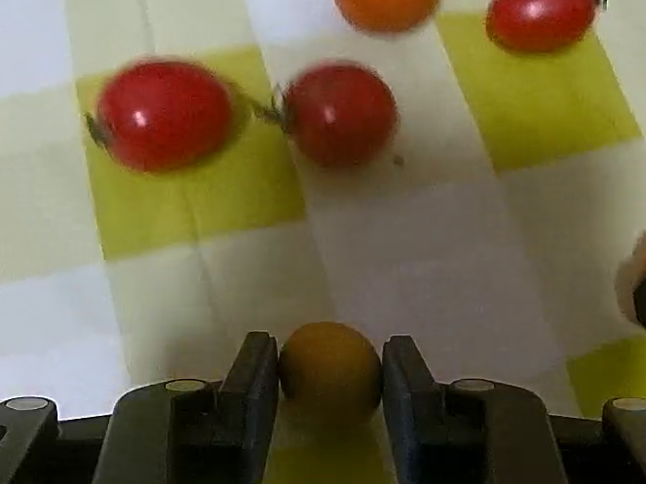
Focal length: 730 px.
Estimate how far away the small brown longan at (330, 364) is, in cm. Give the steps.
Physical span ≈ 2.2 cm
Opposite edges: (330, 321), (330, 428)
Apparent span = 428 - 321 = 107 px
Depth = focal length * physical span / apparent span = 730 * 2.2 / 107 = 15.0 cm
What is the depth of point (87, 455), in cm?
9.2
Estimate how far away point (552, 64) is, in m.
0.225
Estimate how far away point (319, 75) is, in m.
0.189
